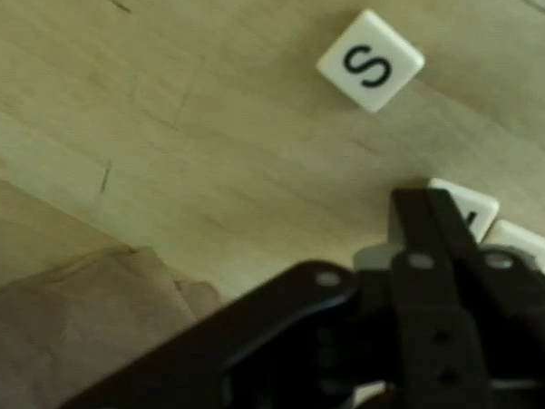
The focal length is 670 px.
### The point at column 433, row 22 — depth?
That's 15 centimetres.

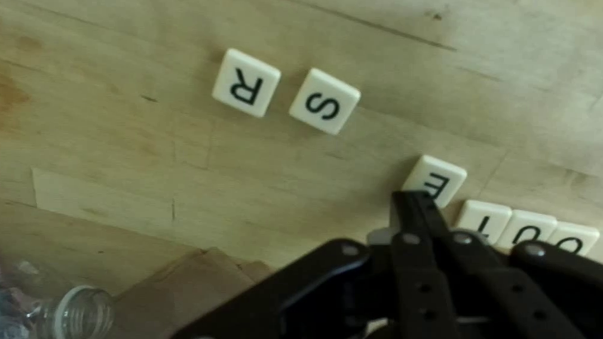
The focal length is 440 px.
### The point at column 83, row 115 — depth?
That's 17 centimetres.

